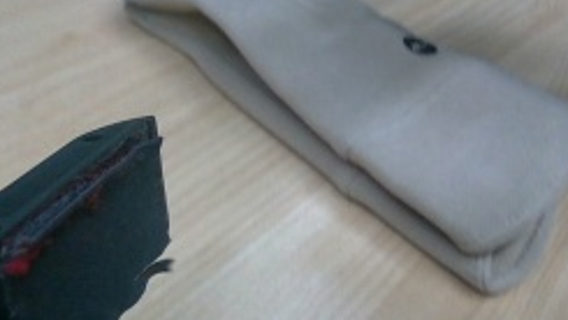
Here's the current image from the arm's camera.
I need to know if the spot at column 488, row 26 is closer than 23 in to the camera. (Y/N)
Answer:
Y.
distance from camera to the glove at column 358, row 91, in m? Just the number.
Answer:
0.187
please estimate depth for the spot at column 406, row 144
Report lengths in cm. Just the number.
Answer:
17.1
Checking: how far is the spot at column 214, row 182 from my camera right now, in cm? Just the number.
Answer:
18.9
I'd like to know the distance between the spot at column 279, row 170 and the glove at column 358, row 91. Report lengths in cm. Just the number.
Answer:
4.2
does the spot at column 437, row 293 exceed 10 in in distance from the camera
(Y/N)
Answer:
N.
